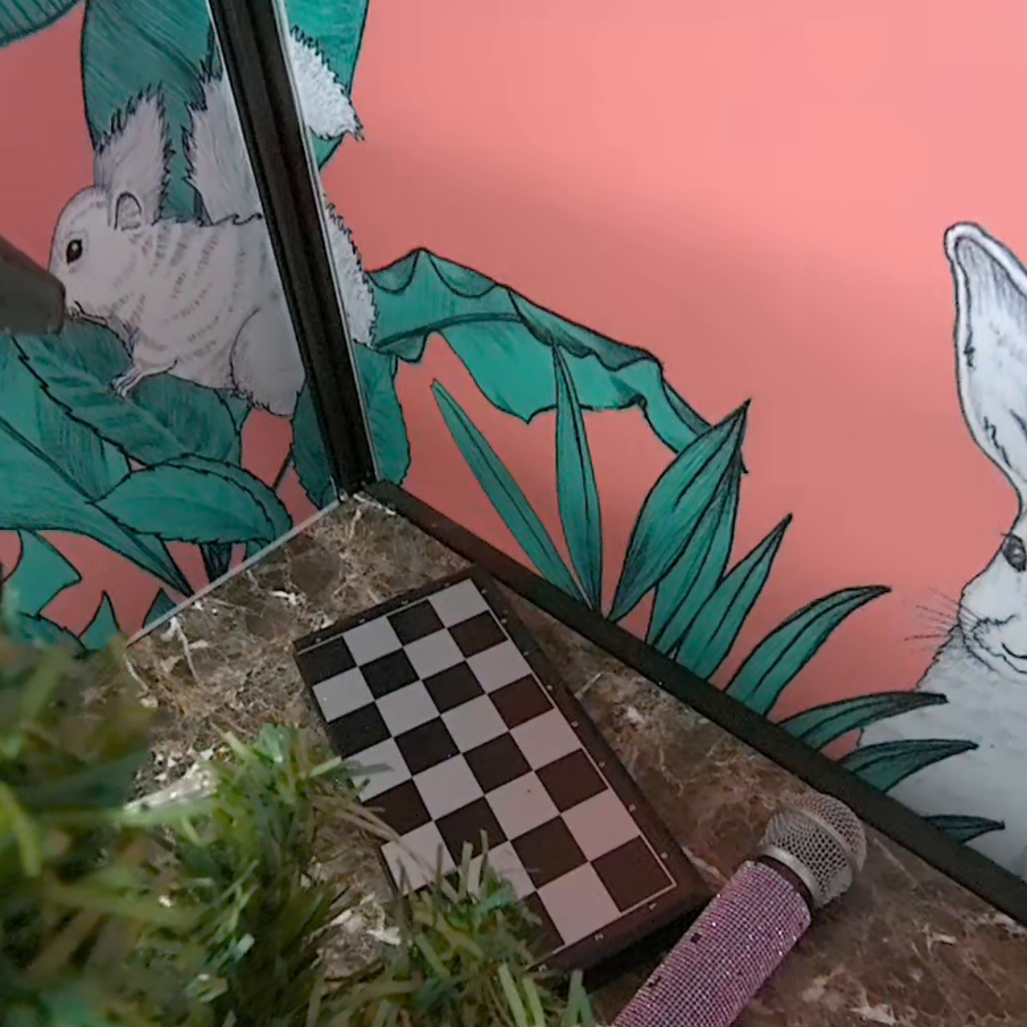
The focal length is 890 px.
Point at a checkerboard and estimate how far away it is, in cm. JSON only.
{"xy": [468, 736], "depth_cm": 53.1}
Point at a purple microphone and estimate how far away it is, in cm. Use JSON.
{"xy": [802, 869], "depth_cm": 44.3}
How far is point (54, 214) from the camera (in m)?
0.553
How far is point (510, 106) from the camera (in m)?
0.483
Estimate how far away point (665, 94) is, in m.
0.415
